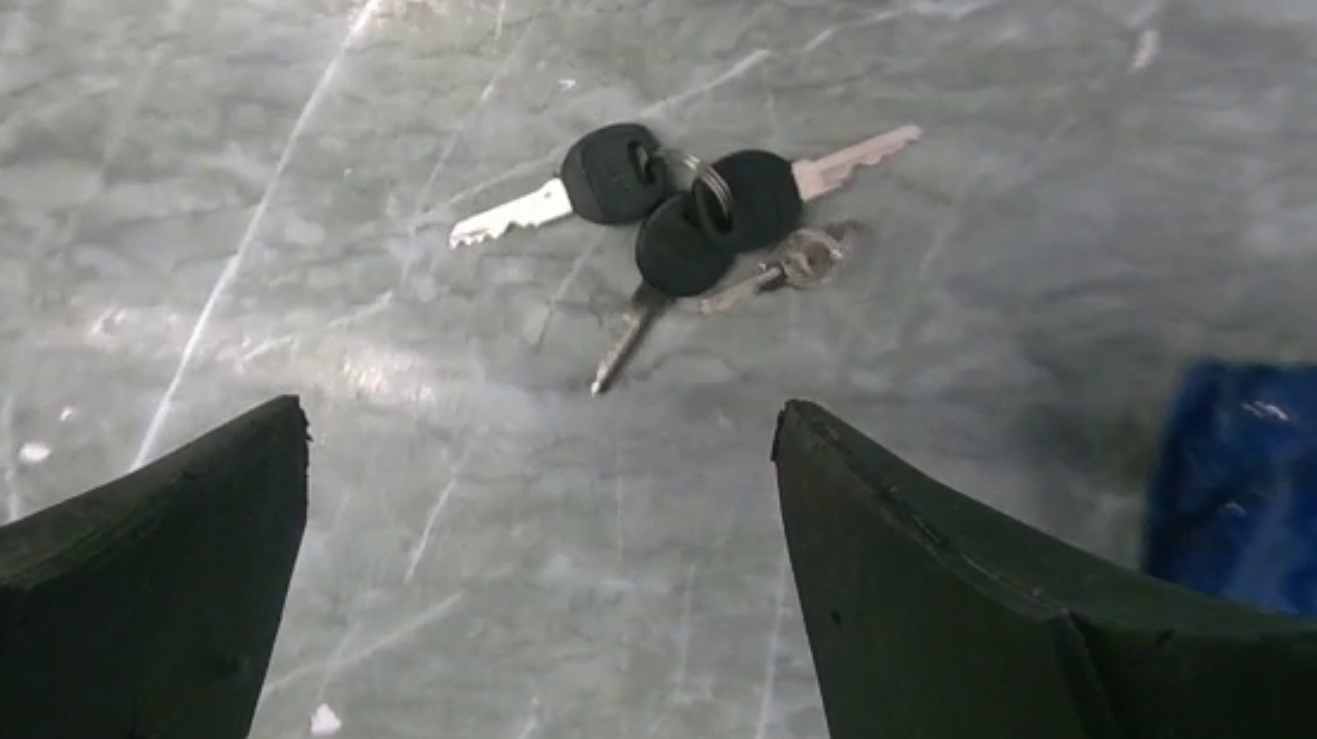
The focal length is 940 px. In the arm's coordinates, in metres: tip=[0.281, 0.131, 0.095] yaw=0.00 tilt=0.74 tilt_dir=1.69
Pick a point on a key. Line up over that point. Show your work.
Key: at (612, 177)
Where the gripper would land: (593, 331)
Gap right in the image ≈ 0.005 m
Gap up in the image ≈ 0.037 m
Image right, in the arm's axes = (cos(yaw), sin(yaw)) = (cos(0.00), sin(0.00)) = (1.000, 0.000)
Image up, in the arm's axes = (-sin(yaw), cos(yaw)) = (0.000, 1.000)
Move = gap right × image right + gap up × image up = 0.005 × (1.000, 0.000) + 0.037 × (0.000, 1.000) = (0.005, 0.037) m
Goal = tip + move = (0.281, 0.131) + (0.005, 0.037) = (0.286, 0.168) m
Distance to move = √(0.005² + 0.037²) = 0.037 m
Lined up to begin with (within 0.02 m)? 0.037 ≥ 0.02, so no
